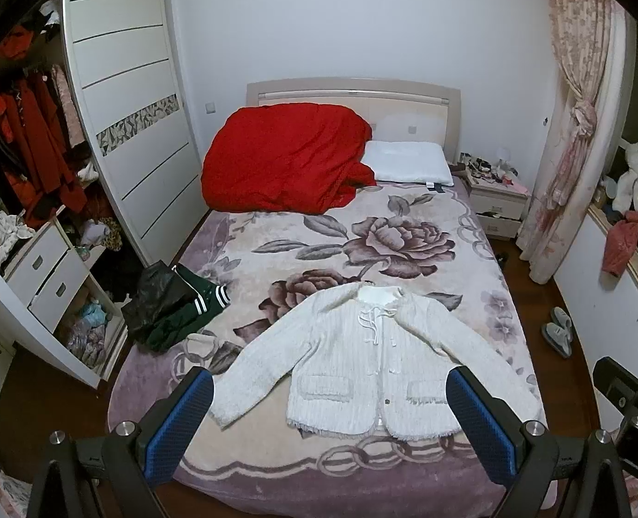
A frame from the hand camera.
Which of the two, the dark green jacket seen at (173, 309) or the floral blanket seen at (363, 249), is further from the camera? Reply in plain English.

The floral blanket lies farther out.

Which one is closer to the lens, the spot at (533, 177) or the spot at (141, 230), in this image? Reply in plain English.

the spot at (141, 230)

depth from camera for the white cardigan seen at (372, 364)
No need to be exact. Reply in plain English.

It's 72 cm away.

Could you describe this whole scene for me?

This is a bedroom seen from the foot of a bed, with two dark gripper arms with blue pads in the foreground. A white cardigan is spread out on a floral blanket, with a dark green garment to its left and a bunched red cover near the headboard. An open wardrobe full of clothes stands on the left, and a nightstand and patterned curtain are on the right.

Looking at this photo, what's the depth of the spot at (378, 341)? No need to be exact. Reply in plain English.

The spot at (378, 341) sits about 76 cm away.

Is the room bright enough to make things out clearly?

Yes, the room is brightly and fairly evenly lit, though the inside of the wardrobe is darker.

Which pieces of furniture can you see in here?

A bed, a wardrobe with drawers, and a nightstand.

